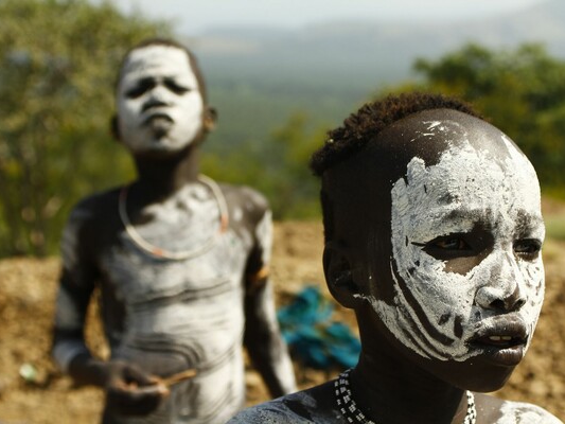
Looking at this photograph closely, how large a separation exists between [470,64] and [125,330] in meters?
26.4

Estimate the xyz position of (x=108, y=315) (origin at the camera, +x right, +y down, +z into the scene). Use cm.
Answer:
(-62, 37, 300)

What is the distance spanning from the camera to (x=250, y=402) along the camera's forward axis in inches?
219

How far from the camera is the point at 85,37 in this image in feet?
44.6

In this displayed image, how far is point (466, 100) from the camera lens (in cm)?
187

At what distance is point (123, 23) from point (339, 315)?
8742 mm

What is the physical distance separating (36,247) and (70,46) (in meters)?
3.52

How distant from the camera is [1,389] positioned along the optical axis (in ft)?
19.5

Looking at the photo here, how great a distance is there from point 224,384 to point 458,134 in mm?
1675

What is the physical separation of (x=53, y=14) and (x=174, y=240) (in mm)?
11592

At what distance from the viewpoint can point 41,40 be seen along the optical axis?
12.9 meters

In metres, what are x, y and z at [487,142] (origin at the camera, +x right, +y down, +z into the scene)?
(0.38, -0.13, 1.55)

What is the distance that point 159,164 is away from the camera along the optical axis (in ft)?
10.0

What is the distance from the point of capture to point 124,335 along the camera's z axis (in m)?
2.91

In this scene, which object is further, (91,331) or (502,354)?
(91,331)

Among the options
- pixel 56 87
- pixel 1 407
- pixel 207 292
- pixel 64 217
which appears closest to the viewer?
pixel 207 292

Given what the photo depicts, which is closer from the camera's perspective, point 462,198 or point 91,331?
point 462,198

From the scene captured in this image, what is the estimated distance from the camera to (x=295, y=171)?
3036 cm

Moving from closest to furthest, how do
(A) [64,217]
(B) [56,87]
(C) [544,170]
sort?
1. (B) [56,87]
2. (A) [64,217]
3. (C) [544,170]

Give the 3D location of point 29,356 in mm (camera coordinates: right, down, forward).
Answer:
(-1897, 1084, 6342)

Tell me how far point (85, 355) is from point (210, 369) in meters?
0.46

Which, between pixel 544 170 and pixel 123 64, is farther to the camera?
pixel 544 170

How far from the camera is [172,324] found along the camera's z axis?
2892 mm
